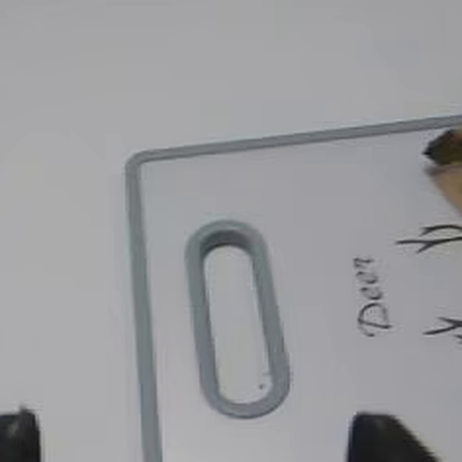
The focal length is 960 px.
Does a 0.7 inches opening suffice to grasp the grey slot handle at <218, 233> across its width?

No.

